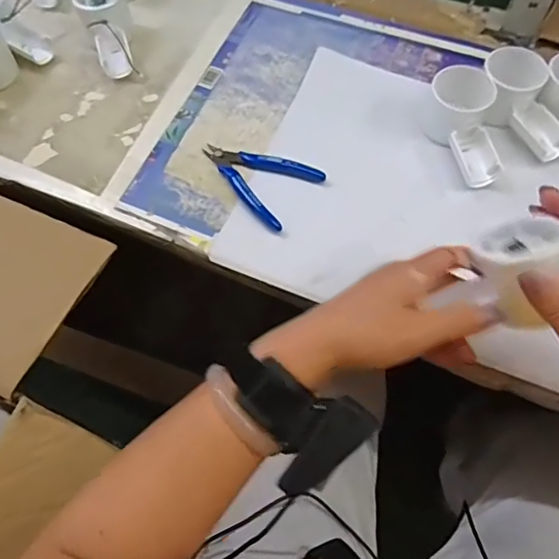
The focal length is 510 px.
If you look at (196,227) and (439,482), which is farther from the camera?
(439,482)

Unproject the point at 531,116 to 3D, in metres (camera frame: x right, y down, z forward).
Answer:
(0.249, -0.163, 0.513)

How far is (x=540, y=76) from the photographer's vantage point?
503 mm

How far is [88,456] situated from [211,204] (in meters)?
0.244

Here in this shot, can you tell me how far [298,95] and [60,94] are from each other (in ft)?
0.880

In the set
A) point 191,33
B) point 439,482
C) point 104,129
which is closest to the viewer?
point 104,129

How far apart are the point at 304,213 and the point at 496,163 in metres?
0.186

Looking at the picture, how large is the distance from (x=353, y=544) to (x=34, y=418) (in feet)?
1.099

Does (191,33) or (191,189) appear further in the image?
(191,33)

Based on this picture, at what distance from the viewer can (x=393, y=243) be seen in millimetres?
488

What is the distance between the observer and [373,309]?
0.323m

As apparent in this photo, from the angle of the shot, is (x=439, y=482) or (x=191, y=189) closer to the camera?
(x=191, y=189)

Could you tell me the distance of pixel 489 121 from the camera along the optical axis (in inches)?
20.54

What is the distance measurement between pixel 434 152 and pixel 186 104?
0.269m

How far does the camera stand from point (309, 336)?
323 mm

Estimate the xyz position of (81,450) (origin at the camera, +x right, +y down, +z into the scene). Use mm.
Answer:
(-155, 132, 395)

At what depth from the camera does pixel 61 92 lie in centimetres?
55.5

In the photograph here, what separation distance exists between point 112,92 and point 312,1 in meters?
0.280

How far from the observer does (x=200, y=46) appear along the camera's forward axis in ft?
1.931

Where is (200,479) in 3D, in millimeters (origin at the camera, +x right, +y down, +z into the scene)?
(-50, 123, 321)

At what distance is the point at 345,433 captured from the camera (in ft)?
1.081

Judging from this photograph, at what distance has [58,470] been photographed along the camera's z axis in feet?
1.263

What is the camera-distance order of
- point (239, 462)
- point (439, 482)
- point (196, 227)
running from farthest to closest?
point (439, 482) → point (196, 227) → point (239, 462)
